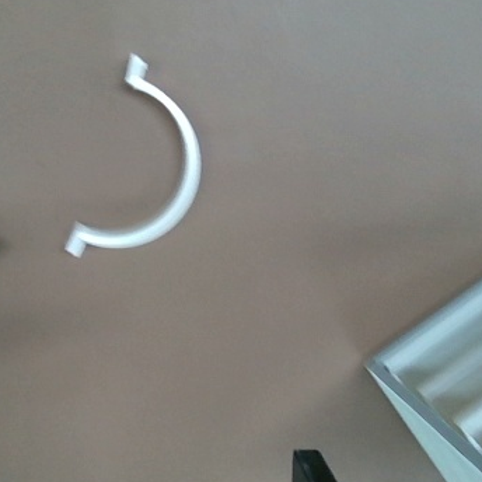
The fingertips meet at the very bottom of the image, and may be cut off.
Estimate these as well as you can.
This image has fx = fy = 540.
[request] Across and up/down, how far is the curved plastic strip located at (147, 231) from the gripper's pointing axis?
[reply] 0.5 in left, 2.2 in up
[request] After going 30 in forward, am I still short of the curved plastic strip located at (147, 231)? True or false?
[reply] false
